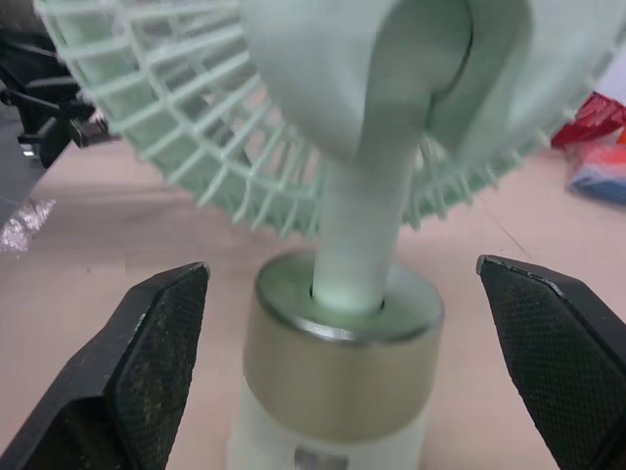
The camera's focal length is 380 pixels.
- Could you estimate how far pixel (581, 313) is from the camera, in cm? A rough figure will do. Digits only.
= 6
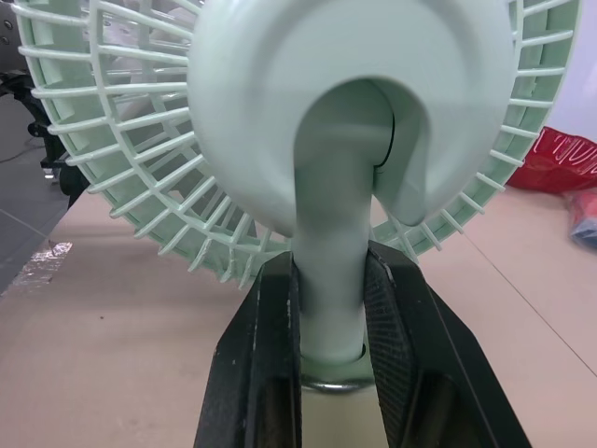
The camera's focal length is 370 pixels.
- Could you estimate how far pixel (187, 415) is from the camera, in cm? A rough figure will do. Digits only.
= 19
